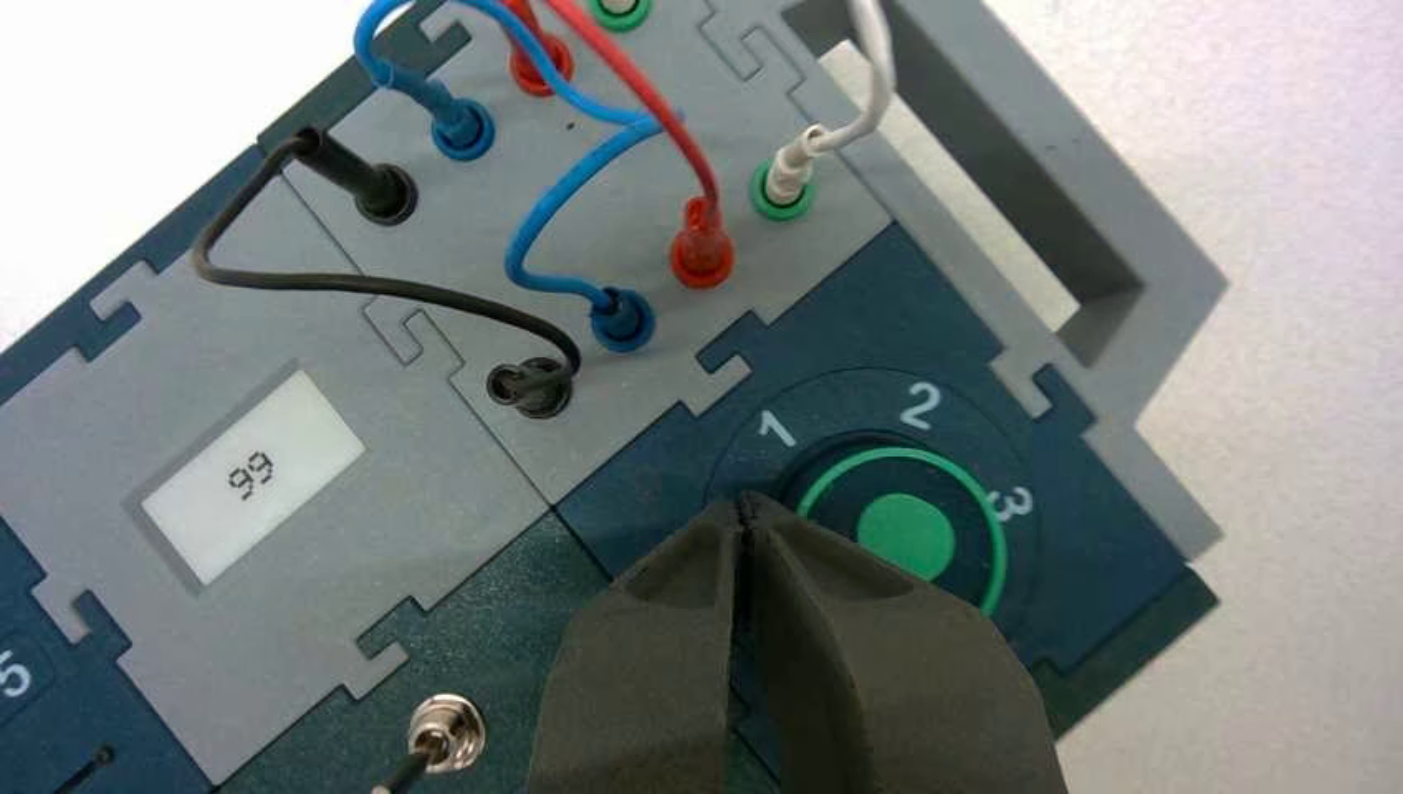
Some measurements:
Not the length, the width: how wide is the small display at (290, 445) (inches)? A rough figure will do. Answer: 1 inch
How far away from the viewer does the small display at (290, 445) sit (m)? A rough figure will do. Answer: 0.15 metres
